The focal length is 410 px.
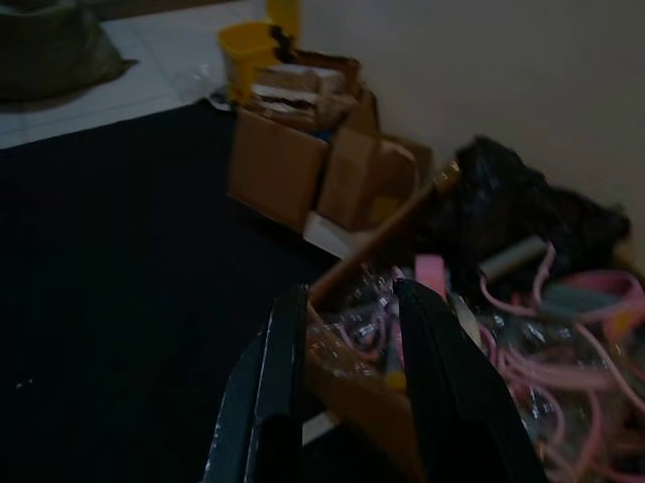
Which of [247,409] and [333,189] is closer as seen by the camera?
[247,409]

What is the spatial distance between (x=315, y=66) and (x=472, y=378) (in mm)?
1012

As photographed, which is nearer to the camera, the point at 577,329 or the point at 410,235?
the point at 577,329

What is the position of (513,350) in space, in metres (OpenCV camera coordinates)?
(0.256, 0.153, 0.547)

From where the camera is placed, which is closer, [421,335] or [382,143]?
[421,335]

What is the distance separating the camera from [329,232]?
954mm

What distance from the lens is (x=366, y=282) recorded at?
61.6cm

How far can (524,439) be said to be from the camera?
0.213 feet

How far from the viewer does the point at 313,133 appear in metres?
0.919

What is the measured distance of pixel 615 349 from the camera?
50.1 centimetres

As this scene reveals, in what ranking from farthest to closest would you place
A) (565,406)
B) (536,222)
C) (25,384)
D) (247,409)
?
(25,384)
(536,222)
(565,406)
(247,409)

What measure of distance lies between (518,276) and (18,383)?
96.1 centimetres

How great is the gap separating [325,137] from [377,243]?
36.3 cm

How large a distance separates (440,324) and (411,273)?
53.5 centimetres

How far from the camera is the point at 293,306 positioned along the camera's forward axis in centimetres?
9.2

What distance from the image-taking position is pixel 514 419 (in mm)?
68

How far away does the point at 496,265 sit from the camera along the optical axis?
0.603 meters

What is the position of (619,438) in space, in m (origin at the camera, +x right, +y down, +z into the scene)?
(0.356, 0.242, 0.491)

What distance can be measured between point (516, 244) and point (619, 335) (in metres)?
0.177

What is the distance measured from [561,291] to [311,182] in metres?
0.555

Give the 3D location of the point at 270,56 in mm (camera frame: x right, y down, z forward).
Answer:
(-164, -563, 1271)

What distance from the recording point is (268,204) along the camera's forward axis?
102.0 centimetres

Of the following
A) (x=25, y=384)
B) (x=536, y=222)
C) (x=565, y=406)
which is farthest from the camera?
(x=25, y=384)
